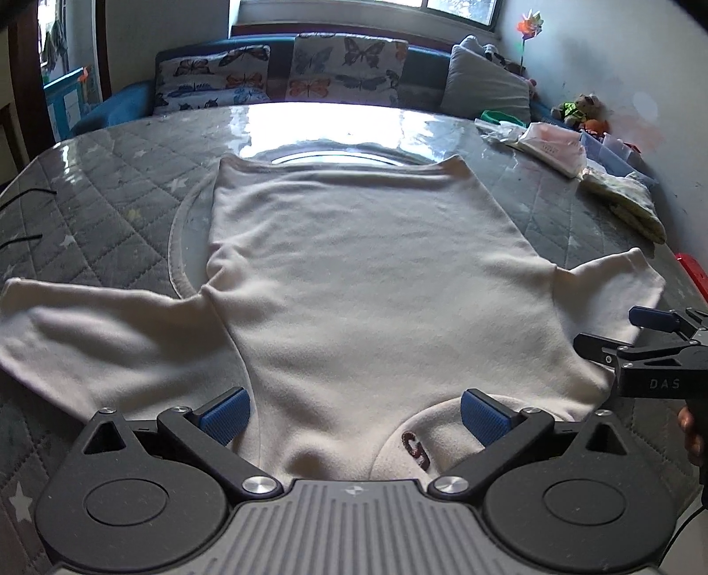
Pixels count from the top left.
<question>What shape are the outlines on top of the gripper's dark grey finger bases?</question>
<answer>Round</answer>
<question>What distance is the grey quilted table at 111,177 from the camera at, in inches?</question>
<answer>11.8</answer>
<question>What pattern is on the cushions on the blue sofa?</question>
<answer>Butterflies</answer>
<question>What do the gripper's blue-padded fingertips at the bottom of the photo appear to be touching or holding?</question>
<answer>The cream long-sleeved garment</answer>
<question>Guess how far point 213,366 is from the lens. [inches]</question>
<answer>6.8</answer>
<question>So which is further, the dark red label at 414,447 or the cream long-sleeved sweater at 363,283?</question>
<answer>cream long-sleeved sweater</answer>
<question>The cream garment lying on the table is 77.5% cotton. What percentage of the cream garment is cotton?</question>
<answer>77.5%</answer>
